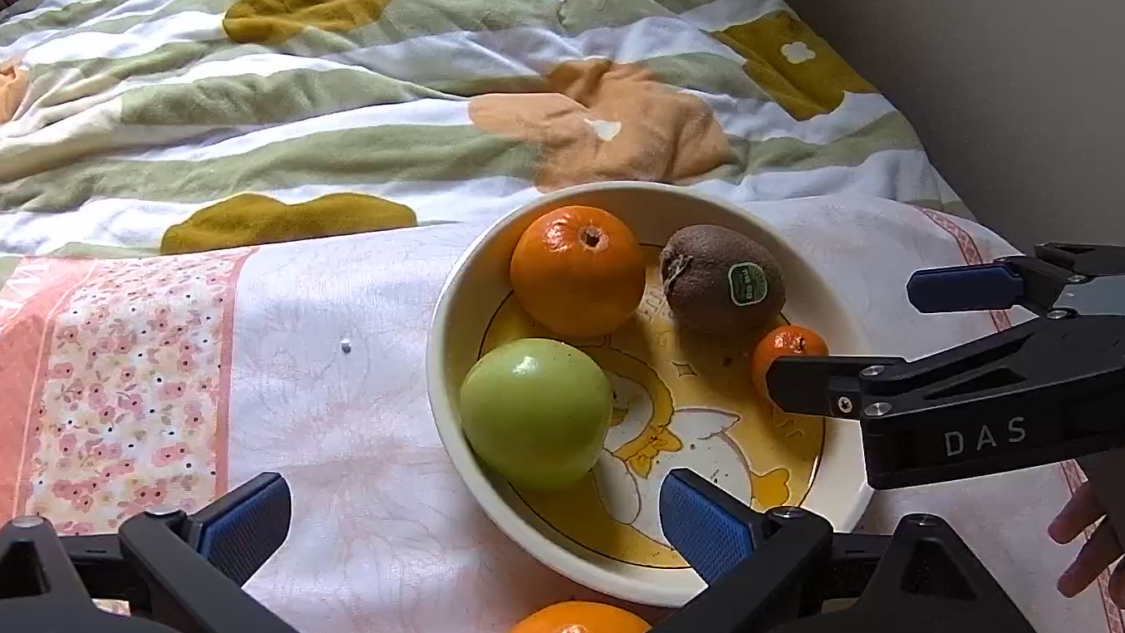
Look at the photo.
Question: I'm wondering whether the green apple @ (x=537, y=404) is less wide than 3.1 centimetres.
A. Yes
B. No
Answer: B. No

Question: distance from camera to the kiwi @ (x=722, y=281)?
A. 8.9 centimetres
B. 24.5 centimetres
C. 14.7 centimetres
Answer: B. 24.5 centimetres

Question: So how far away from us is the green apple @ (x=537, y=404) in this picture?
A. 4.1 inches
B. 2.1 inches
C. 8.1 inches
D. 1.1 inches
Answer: C. 8.1 inches

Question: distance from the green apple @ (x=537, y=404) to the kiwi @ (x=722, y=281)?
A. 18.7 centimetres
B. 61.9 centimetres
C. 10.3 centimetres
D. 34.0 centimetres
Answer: C. 10.3 centimetres

